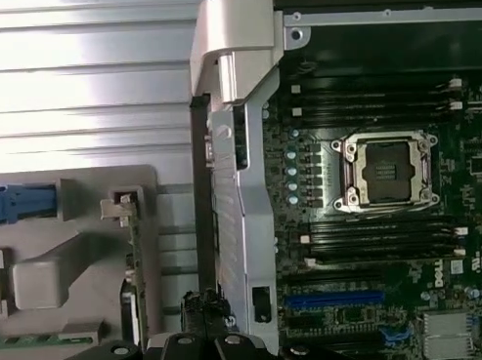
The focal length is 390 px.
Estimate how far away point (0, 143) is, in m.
0.370
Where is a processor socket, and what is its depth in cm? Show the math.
Position in the image: (385, 175)
Opposite edges: (343, 173), (430, 169)
Span in the image = √((430 − 343)² + (173 − 169)²) = 87 px
Physical span ≈ 8.4 cm
Depth = focal length × physical span ÷ span in the image = 390 × 8.4 ÷ 87 = 37.7 cm
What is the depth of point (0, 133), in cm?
37.0
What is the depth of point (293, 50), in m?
0.209
